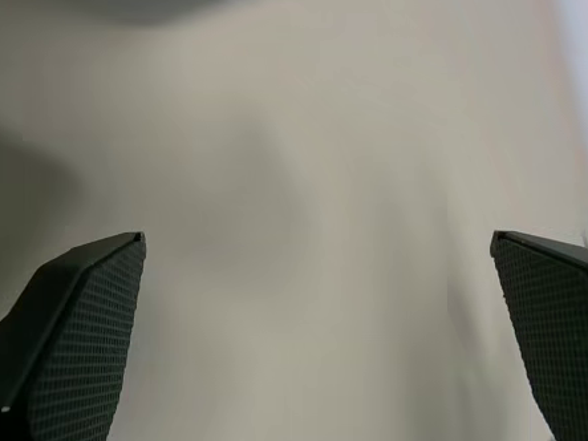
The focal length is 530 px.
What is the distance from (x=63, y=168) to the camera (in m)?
0.094

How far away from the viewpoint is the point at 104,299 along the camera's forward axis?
79 millimetres

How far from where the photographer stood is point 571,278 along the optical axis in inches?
3.02

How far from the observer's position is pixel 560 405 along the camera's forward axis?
0.081m

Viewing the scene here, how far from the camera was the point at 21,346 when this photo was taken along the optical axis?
0.201 feet

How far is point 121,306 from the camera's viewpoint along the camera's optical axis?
0.288 ft

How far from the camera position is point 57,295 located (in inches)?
2.67

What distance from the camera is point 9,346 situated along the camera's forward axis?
0.061m

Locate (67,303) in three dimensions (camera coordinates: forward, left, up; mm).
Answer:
(67, 30, -11)

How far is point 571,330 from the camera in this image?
0.077 metres
